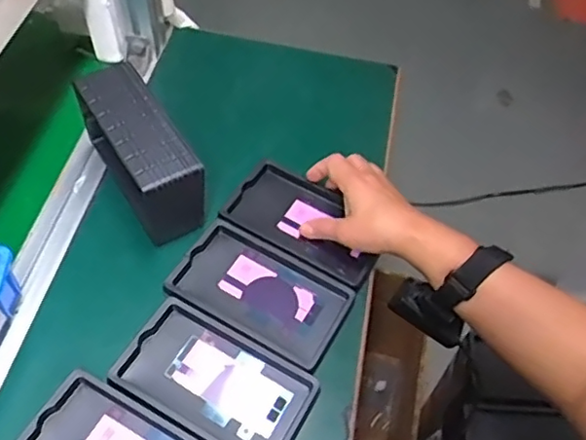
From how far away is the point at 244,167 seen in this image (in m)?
0.722

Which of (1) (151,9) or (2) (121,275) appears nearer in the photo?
(2) (121,275)

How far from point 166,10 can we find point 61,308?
38.9 cm

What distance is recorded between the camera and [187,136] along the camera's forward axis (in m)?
0.707

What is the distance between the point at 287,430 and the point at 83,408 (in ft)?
0.559

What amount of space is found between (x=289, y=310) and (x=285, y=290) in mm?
21

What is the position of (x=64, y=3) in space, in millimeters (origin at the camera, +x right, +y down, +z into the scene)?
(-271, -257, 716)

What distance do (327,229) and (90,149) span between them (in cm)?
27.3

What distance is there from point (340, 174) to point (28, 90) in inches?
18.14

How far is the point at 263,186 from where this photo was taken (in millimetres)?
647

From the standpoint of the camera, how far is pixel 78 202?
625 millimetres

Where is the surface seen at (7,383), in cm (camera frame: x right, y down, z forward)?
(-24.3, 13.9, 51.5)

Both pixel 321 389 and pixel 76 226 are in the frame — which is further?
pixel 76 226

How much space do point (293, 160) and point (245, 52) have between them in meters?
0.147

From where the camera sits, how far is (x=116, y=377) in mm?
505

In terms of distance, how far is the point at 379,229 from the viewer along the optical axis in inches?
21.20

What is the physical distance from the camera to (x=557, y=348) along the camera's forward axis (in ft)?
1.601

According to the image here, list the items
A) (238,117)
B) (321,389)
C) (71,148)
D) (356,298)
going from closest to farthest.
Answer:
1. (321,389)
2. (356,298)
3. (71,148)
4. (238,117)

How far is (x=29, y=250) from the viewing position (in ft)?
1.918

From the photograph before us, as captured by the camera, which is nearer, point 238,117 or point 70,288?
point 70,288

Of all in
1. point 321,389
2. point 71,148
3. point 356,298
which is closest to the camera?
point 321,389

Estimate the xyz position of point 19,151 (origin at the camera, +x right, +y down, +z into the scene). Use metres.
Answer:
(-0.374, -0.094, 0.828)

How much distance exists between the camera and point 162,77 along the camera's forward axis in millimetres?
735
